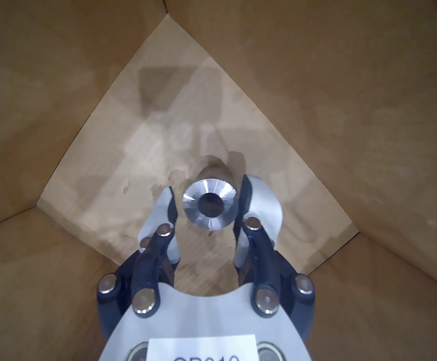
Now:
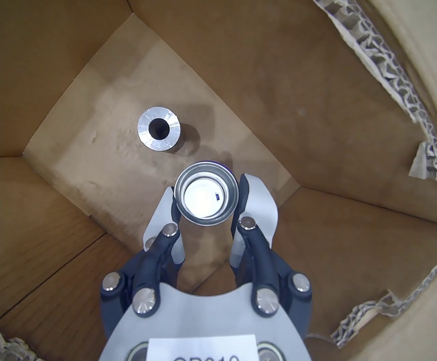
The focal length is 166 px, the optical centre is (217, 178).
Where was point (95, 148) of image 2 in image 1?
[128, 198]
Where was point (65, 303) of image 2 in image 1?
out of view
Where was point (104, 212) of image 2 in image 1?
hidden
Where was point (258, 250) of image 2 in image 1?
on the gripper
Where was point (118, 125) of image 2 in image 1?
[155, 172]
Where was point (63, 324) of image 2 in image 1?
out of view
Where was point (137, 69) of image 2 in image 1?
[176, 100]
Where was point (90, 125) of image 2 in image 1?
[119, 172]
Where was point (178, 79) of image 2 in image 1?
[230, 113]
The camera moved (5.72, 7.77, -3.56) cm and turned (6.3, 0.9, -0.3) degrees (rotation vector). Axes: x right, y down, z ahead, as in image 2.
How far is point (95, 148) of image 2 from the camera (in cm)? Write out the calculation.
Same point in image 1: (128, 198)
Lens distortion: small
With the camera's turn undone = (128, 198) rotated by (-6.3, -0.9, 0.3) degrees = (123, 217)
Shift in y = 217 − 148 = 69 px
Pixels from centre = 217 − 178 = 39 px
Depth = (focal length × move down − pixels from centre × move ahead) ÷ shift = (166 × 7.77 − 39 × (-3.56)) ÷ 69 = (1289.82 − (-138.84)) ÷ 69 = 1428.66 ÷ 69 = 20.7 cm
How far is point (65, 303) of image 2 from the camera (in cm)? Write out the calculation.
Same point in image 1: out of view, so can't triangulate
Estimated depth ≈ 12.1 cm
